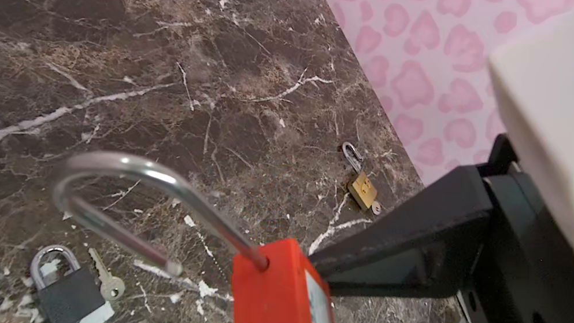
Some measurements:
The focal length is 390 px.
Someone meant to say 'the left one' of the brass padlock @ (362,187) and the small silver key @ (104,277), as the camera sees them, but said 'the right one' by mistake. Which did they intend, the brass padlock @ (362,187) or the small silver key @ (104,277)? the small silver key
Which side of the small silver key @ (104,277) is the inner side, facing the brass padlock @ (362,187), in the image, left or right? right
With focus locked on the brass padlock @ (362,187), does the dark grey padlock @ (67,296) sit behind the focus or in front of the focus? in front of the focus
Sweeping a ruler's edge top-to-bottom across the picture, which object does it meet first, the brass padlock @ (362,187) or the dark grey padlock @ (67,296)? the brass padlock
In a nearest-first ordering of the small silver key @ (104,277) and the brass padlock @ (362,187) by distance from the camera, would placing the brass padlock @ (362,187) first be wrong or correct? wrong
